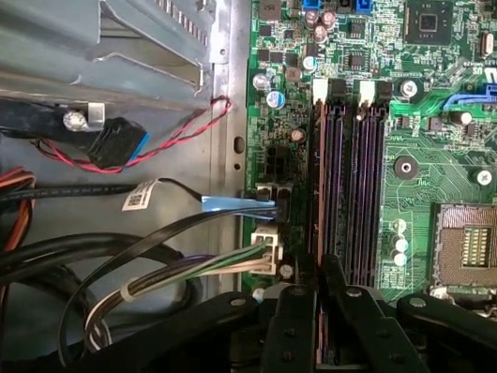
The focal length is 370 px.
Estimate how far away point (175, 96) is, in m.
0.141
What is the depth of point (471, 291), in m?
0.188
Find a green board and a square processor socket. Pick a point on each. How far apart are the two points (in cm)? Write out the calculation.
Green board: pixel (452, 153), depth ≈ 18.4 cm
Square processor socket: pixel (474, 236), depth ≈ 18.6 cm
Offset in the image plane ≈ 4.4 cm
Depth offset = 18.6 − 18.4 = 0.2 cm
Total distance = √(offset in the image plane² + depth offset²) = √(4.4² + 0.2²) = 4.4 cm
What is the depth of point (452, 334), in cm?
9.3
